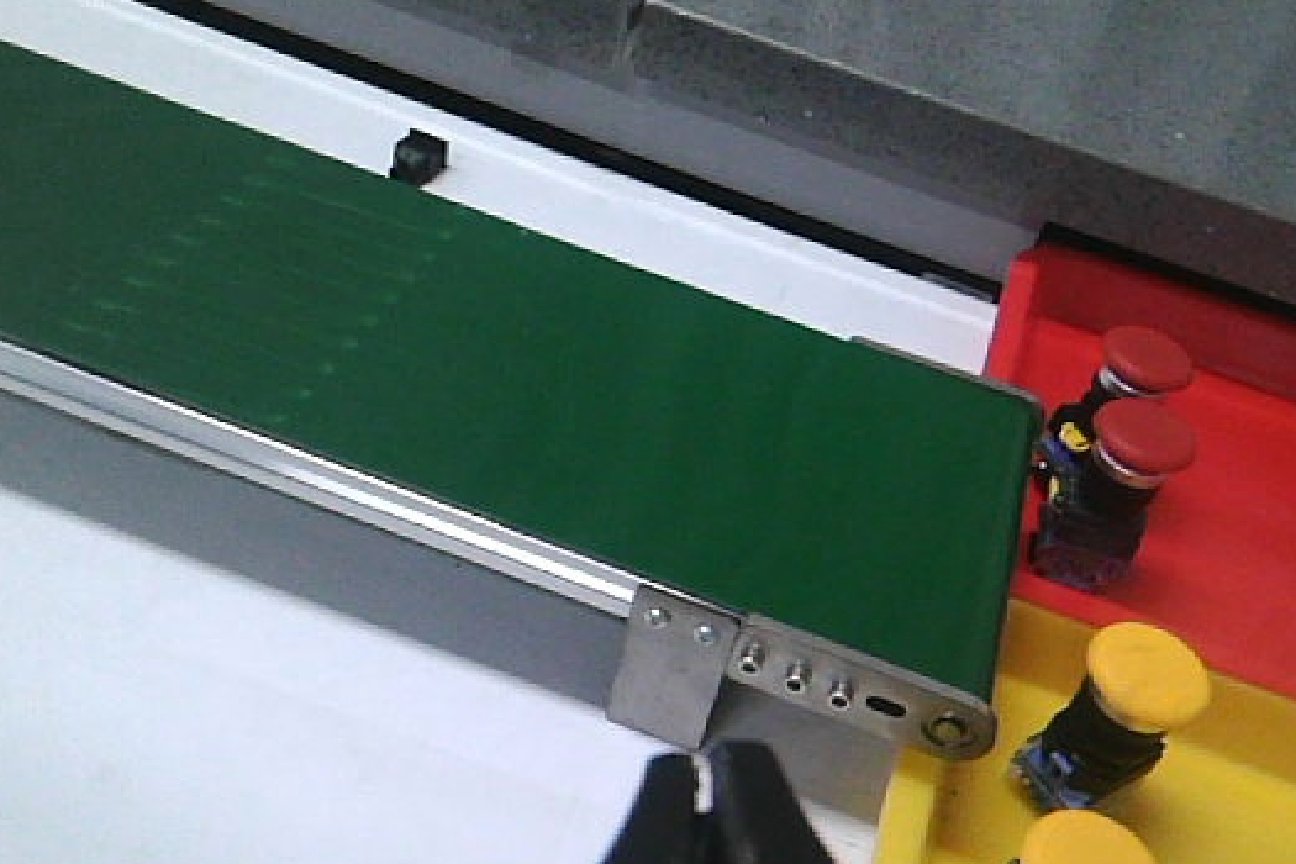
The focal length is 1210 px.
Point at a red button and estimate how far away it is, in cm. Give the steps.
Location: (1144, 356)
Edges: (1107, 360), (1188, 360)
Size in the image = 1188 - 1107 = 81 px
True size ≈ 3.3 cm
Distance from the camera = focal length * true size / size in the image = 1210 * 3.3 / 81 = 49.3 cm
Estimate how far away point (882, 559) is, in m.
0.386
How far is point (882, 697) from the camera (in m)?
0.358
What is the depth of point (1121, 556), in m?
0.468
